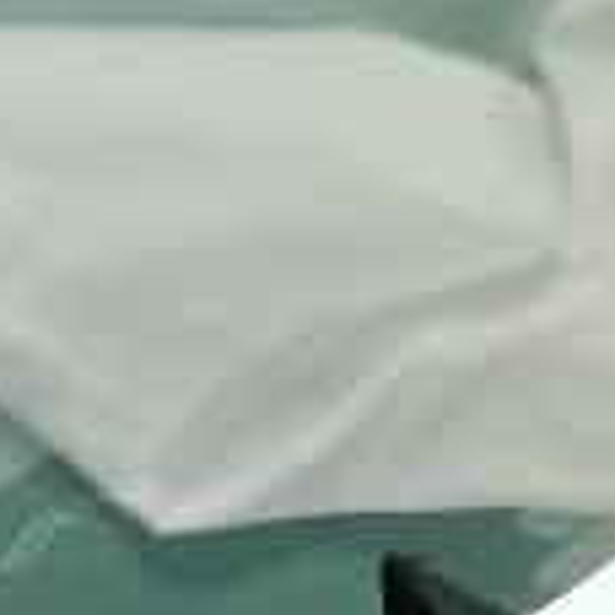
Camera distance of the spot at column 385, row 202?
[A] 1.685 m
[B] 0.408 m
[C] 3.425 m
[D] 0.829 m

[B] 0.408 m

Could you estimate how far the spot at column 558, row 369 is from the camera?
[A] 0.431 m
[B] 0.132 m
[C] 0.290 m
[D] 0.196 m

[A] 0.431 m

Guess how far the spot at column 272, row 601 is from the lens.
[A] 0.721 m
[B] 0.391 m

[B] 0.391 m

How far away from the viewer does the spot at column 94, row 374 sit?
[A] 0.173 m
[B] 0.372 m

[B] 0.372 m

Let me know the depth of the spot at column 364, row 196.
[A] 0.405 m
[B] 0.225 m
[C] 0.731 m

[A] 0.405 m

what depth is the spot at column 369, row 391 at
[A] 0.405 m
[B] 0.262 m

[A] 0.405 m

does the spot at column 29, row 24 exceed 0.7 m in distance from the camera
[A] Yes
[B] No

[B] No

Compute the norm of the vector from the spot at column 369, row 391 to the spot at column 94, row 374.
[A] 0.042 m
[B] 0.088 m

[B] 0.088 m

